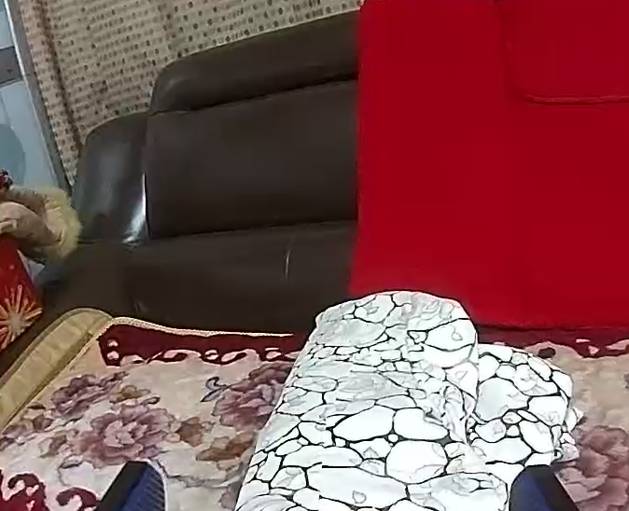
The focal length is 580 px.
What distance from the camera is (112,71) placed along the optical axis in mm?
1272

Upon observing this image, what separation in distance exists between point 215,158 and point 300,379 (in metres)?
0.571

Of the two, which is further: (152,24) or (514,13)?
(152,24)

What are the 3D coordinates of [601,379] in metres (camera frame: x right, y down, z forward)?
(0.296, 0.123, 0.527)

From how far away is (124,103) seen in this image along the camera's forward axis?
1.303m

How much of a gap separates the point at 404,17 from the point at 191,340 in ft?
2.025

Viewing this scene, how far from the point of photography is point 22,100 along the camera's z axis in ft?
4.134

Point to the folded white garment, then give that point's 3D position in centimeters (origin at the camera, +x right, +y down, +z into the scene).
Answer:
(397,468), at (5.9, 15.3, 38.8)

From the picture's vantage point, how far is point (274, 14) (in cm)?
110.1

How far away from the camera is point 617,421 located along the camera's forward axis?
46.3 centimetres

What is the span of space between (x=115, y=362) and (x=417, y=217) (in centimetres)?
51.5

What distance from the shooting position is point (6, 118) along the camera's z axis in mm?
1222

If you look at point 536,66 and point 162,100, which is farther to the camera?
point 162,100

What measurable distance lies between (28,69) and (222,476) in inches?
46.53

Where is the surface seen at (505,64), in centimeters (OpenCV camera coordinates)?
(28.0, -28.9, 78.8)

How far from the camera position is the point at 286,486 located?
1.262 feet

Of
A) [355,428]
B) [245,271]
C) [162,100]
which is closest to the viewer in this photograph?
[355,428]

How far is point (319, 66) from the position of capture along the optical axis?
3.050 feet
